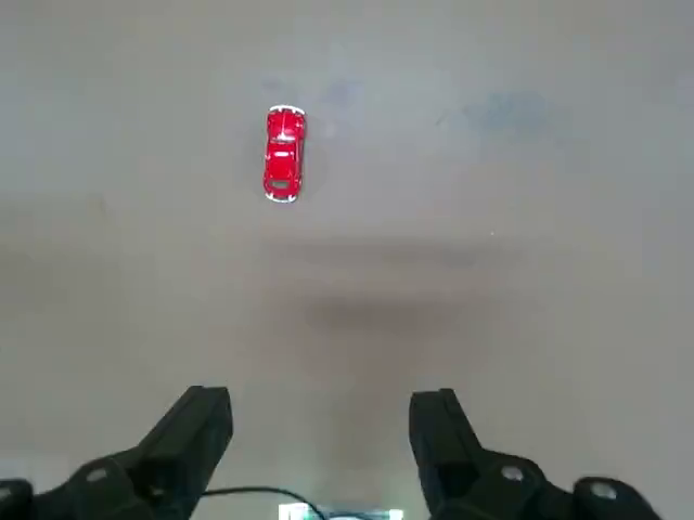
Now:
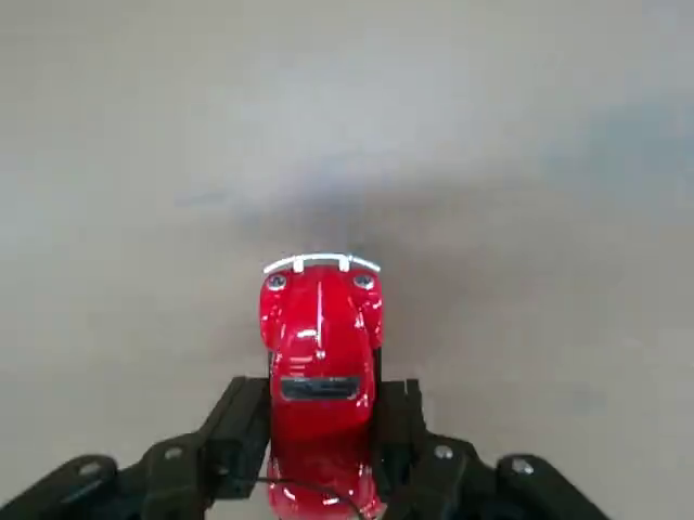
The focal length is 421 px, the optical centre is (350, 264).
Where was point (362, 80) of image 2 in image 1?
[375, 41]
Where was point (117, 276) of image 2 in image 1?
[216, 115]
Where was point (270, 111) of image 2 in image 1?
[323, 45]
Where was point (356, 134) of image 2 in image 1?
[365, 69]
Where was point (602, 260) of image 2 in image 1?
[482, 175]
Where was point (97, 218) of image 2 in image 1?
[215, 79]
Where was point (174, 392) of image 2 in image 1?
[227, 192]
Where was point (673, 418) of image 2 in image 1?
[505, 282]
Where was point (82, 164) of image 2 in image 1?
[216, 47]
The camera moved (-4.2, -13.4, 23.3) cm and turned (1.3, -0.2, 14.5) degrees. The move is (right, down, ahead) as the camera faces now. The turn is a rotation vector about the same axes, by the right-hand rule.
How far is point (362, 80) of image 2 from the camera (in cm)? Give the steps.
Match in image 1: (375, 41)
Lens distortion: small
Without the rotation = (375, 41) rotated by (-1.3, 0.2, -14.5) degrees = (321, 54)
Parallax in x = 321 - 362 = -41 px
Pixels from centre = 321 - 350 = -29 px
Depth = (focal length * move right - pixels from centre * move ahead) / parallax = (421 * (-4.2) - (-29) * 23.3) / (-41) = (-1768.2 - (-675.7)) / (-41) = -1092.5 / (-41) = 26.6 cm
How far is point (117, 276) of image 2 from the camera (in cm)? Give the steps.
Match in image 1: (216, 115)
Lens distortion: small
Without the rotation = (216, 115) rotated by (-1.3, 0.2, -14.5) degrees = (187, 163)
Parallax in y = 163 - 276 = -113 px
Pixels from centre = 163 - 264 = -101 px
Depth = (focal length * move down - pixels from centre * move ahead) / parallax = (421 * (-13.4) - (-101) * 23.3) / (-113) = (-5641.4 - (-2353.3)) / (-113) = -3288.1 / (-113) = 29.1 cm
